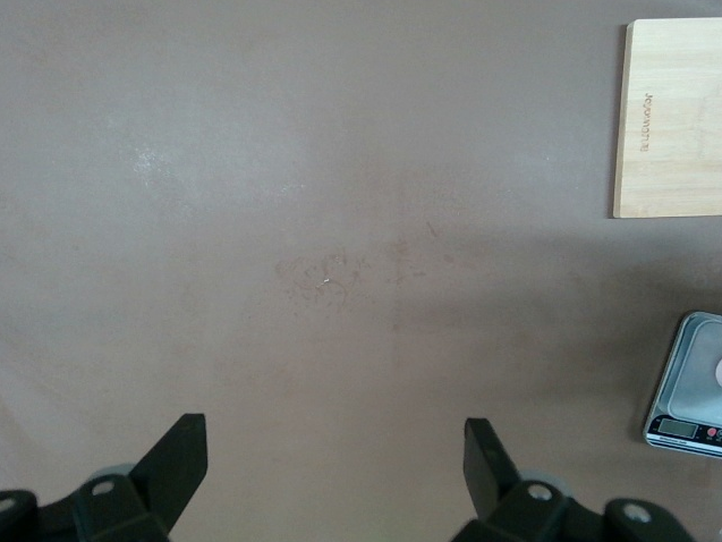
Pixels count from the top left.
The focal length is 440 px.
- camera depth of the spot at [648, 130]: 55.4 cm
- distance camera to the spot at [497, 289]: 59.7 cm
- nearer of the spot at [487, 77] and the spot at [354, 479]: The spot at [487, 77]
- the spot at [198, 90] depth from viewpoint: 54.3 cm
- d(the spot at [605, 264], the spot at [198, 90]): 57.9 cm
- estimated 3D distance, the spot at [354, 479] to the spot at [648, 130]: 62.0 cm
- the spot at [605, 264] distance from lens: 59.5 cm
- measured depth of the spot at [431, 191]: 57.2 cm
